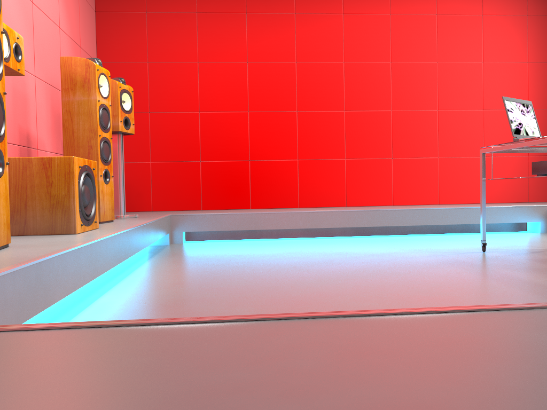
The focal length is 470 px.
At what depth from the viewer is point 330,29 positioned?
16.0ft

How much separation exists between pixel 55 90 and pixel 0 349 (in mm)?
3490

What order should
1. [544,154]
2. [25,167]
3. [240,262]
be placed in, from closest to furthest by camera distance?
[25,167]
[240,262]
[544,154]

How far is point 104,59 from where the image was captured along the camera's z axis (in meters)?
4.72

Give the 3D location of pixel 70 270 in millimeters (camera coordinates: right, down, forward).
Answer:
(-682, 222, 1594)

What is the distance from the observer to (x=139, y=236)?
2721mm

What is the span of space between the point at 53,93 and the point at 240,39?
6.58 ft

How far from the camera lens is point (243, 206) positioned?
192 inches

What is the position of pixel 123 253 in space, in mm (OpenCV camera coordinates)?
(-739, 240, 2329)

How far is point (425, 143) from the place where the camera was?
5006 millimetres

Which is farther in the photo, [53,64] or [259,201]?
[259,201]

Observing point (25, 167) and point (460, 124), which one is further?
point (460, 124)

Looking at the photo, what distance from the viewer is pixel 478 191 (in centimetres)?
507

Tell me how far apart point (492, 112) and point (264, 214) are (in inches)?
111

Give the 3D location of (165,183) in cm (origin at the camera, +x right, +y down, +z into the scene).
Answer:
(-110, -21, 480)

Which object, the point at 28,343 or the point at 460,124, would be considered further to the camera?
the point at 460,124

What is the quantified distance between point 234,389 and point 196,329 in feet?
0.67

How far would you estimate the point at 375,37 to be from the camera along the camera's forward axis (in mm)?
4933

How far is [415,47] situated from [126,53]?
9.77 ft

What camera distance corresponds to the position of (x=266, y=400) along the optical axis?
1.34 feet

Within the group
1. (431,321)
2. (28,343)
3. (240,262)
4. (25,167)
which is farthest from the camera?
(240,262)

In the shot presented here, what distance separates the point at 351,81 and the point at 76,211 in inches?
137

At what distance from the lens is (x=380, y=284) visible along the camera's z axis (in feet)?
7.02
